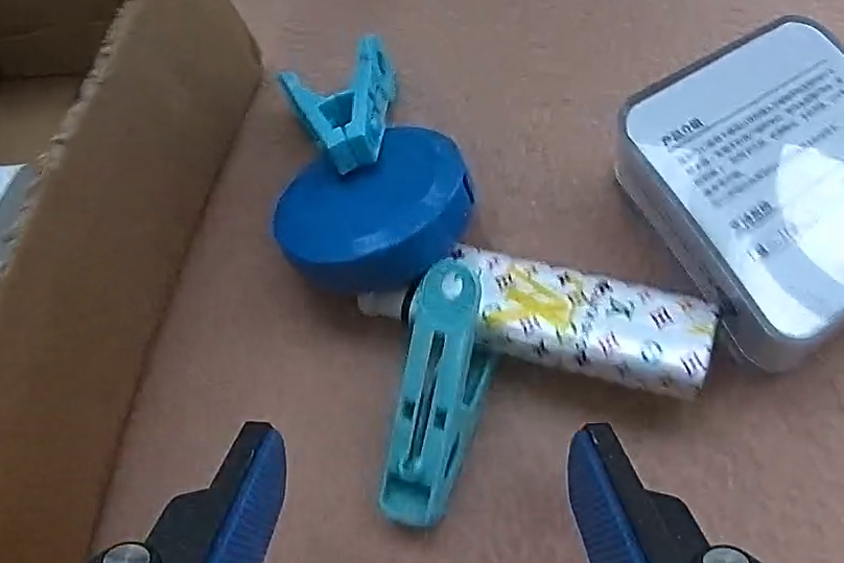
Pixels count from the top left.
If columns are counted from the image's right edge, is the teal clothespin at (438, 392)'s column number minus the patterned tube at (594, 334)'s negative or positive? Return JSON. -> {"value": "positive"}
To have a horizontal scan of the image reach the patterned tube at (594, 334) only after the blue disc at (375, 214), should it begin at the right or left edge? Return JSON. -> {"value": "left"}
